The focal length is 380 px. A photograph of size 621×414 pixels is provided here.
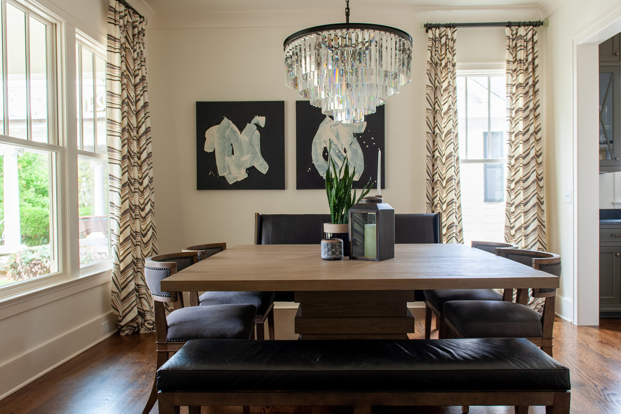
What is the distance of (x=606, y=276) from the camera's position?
3486 mm

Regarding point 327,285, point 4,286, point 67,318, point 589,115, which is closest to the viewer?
point 327,285

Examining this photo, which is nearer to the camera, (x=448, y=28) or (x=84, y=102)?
(x=84, y=102)

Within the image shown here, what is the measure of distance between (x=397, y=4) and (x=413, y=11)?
7.3 inches

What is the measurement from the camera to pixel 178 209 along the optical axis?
3.95m

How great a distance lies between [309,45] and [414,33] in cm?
227

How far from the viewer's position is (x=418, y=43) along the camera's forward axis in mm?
3818

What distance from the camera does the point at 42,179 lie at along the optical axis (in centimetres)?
260

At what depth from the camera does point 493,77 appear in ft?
13.0

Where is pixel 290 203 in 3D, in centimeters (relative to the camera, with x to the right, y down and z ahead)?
(-21, -4, 390)

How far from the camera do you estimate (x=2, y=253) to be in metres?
2.30

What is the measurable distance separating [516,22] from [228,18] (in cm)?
282

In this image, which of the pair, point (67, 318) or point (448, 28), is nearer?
point (67, 318)

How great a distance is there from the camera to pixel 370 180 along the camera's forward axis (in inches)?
150

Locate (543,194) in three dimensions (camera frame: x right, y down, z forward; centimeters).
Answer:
(226, -13, 372)

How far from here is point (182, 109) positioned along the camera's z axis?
12.8ft

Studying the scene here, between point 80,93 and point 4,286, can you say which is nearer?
point 4,286

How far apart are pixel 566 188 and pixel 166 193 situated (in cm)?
382

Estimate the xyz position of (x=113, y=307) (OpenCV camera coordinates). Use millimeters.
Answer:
(-1647, 837, 3201)

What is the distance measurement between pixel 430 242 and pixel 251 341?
218 centimetres

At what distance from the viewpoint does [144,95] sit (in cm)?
350

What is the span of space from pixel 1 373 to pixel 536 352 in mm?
2701

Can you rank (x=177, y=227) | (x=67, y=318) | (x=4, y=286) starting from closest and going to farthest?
(x=4, y=286)
(x=67, y=318)
(x=177, y=227)
